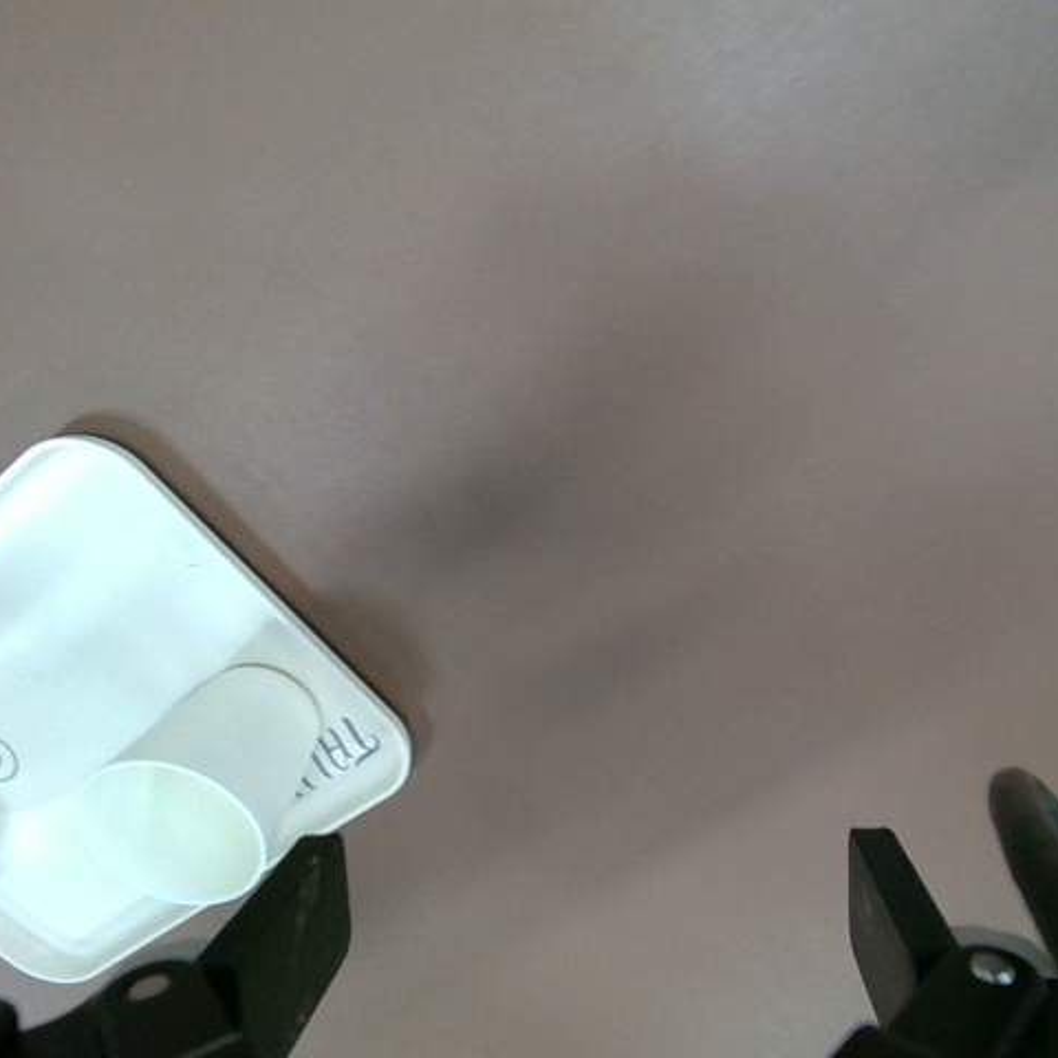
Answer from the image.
Prompt: Edge to edge, how wide is the cup @ (179, 816)? I need it in mm. Digits only.
Response: 71

Prompt: Range to the cup @ (179, 816)? I need it in mm. Digits only.
Response: 349

